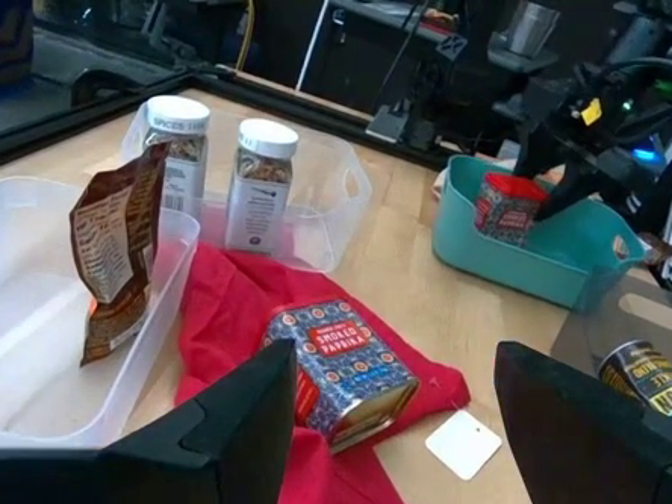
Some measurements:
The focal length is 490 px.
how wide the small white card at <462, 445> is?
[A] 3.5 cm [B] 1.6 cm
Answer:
A
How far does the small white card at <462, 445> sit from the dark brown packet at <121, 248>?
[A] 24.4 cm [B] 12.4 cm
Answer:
A
